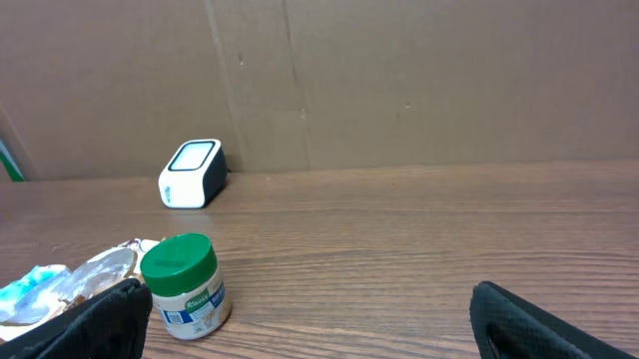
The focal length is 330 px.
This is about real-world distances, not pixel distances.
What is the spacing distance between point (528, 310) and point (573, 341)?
12 millimetres

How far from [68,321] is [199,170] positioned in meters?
0.53

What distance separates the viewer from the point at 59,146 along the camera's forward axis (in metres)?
0.81

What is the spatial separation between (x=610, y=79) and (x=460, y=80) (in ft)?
0.70

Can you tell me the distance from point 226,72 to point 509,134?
52.8cm

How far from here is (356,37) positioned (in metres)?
0.54

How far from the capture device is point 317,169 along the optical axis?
66.7cm

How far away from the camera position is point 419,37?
522 mm

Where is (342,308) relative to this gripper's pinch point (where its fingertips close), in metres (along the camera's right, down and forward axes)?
(0.027, 0.098, 0.233)

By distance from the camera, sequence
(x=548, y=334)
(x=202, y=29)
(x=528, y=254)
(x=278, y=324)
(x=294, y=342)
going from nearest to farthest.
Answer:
1. (x=548, y=334)
2. (x=294, y=342)
3. (x=278, y=324)
4. (x=528, y=254)
5. (x=202, y=29)

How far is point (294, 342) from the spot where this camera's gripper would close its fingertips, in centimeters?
23.6

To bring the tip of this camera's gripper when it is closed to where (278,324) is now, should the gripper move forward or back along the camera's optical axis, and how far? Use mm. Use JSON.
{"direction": "forward", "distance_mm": 225}

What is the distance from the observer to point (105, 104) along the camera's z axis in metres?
0.72

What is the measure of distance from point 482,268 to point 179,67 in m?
0.62

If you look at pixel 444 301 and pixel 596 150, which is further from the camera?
pixel 596 150

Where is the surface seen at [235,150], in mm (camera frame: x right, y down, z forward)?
(-174, -60, 691)

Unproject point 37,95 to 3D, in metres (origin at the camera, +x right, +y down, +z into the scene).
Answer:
(-0.655, -0.195, 0.752)

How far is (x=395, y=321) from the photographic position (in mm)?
304

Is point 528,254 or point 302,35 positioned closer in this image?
point 528,254

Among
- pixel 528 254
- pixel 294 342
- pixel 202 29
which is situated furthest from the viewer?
pixel 202 29

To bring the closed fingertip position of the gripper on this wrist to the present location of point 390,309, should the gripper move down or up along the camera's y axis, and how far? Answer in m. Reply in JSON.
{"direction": "down", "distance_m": 0.095}

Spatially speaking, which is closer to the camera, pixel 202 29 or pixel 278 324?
pixel 278 324

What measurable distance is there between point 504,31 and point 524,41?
35mm

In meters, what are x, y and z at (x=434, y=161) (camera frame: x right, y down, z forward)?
(0.222, -0.032, 0.607)

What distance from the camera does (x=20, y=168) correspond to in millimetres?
875

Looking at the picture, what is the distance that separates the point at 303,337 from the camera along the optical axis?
302mm

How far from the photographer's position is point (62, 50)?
68.2 centimetres
